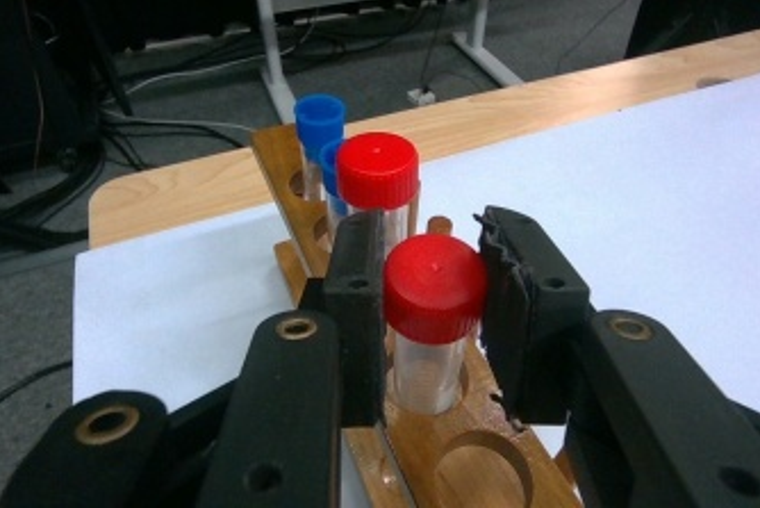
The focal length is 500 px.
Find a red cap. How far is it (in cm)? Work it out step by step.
Pixel: (378, 176)
Edge pixels: (337, 170), (417, 170)
Span in pixels = 417 − 337 = 80 px
Physical span ≈ 1.9 cm
Distance = focal length × physical span ÷ span in pixels = 500 × 1.9 ÷ 80 = 11.9 cm
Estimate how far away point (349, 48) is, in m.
1.827
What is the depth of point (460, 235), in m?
0.291
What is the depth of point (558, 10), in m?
2.123
